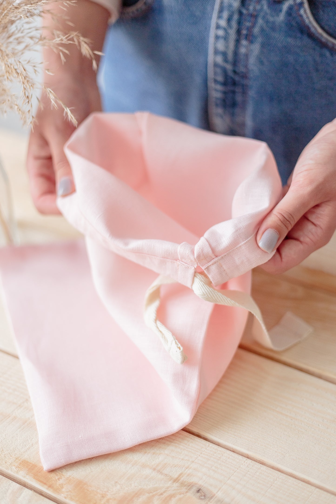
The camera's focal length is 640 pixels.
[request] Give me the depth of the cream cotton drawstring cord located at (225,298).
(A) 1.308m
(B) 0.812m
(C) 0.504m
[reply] (C) 0.504m
